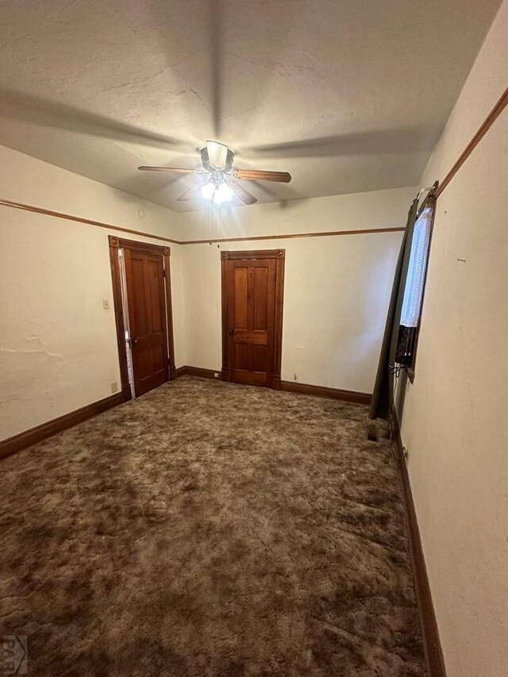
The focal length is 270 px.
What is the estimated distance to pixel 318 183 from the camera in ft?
9.86

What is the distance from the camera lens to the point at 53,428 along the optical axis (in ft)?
9.17

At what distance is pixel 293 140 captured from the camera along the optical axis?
2.12 meters

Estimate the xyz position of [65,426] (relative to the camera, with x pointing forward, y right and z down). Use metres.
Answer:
(2.90, -2.04, 0.95)

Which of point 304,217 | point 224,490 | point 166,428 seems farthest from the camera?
point 304,217

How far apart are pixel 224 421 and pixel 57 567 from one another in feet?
6.04

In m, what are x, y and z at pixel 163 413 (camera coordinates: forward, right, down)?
(3.33, -1.13, 0.92)

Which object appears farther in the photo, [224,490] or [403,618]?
[224,490]

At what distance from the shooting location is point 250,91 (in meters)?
1.58

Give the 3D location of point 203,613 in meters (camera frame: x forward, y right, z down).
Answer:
(1.29, -0.24, 1.32)

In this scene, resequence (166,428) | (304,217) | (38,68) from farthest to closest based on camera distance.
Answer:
1. (304,217)
2. (166,428)
3. (38,68)

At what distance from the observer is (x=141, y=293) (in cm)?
372

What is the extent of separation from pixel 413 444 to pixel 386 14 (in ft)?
7.61

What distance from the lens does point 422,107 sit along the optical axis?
5.56 ft

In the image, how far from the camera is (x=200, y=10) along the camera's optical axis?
112 centimetres

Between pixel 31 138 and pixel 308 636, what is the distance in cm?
369

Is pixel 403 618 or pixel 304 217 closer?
pixel 403 618

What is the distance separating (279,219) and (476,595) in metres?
3.80

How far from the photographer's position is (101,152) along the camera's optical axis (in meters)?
2.35

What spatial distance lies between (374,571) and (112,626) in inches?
52.7

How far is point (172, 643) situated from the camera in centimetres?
118

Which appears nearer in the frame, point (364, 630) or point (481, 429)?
point (481, 429)

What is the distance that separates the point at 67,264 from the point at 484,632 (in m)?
3.70
